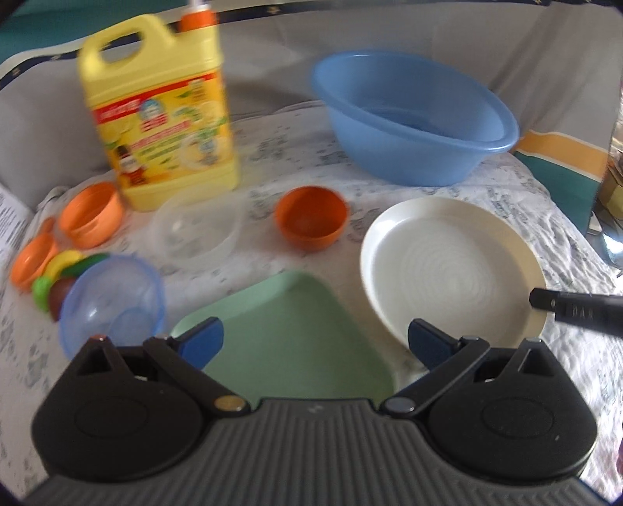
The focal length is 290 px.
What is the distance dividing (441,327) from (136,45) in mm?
519

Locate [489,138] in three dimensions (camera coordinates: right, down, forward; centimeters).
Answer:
(23.5, -15.0, 31.6)

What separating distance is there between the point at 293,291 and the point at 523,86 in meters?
0.557

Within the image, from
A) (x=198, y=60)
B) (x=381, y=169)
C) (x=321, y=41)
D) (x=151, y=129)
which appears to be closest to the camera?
(x=198, y=60)

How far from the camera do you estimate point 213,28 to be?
0.202 metres

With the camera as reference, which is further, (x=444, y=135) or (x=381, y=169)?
(x=444, y=135)

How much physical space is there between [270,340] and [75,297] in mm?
175

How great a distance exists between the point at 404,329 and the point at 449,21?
1.525 ft

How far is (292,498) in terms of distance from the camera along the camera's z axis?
0.035m

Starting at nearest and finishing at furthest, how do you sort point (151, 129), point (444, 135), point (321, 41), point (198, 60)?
1. point (198, 60)
2. point (151, 129)
3. point (321, 41)
4. point (444, 135)

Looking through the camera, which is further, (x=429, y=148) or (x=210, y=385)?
(x=429, y=148)

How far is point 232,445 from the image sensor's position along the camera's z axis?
4.7 centimetres

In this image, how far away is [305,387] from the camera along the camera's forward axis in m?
0.189

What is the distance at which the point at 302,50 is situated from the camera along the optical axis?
36.6 cm

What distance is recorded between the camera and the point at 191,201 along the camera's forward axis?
0.925 feet

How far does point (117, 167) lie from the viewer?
26.2 centimetres

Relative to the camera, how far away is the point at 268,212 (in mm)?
298

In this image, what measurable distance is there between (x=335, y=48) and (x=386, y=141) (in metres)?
0.232

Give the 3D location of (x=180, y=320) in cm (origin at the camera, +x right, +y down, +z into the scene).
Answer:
(-10.7, 5.7, 20.9)

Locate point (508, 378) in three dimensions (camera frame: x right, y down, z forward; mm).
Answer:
(53, 35, 60)

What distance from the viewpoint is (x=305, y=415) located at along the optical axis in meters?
0.057

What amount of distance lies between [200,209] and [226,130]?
0.092 metres
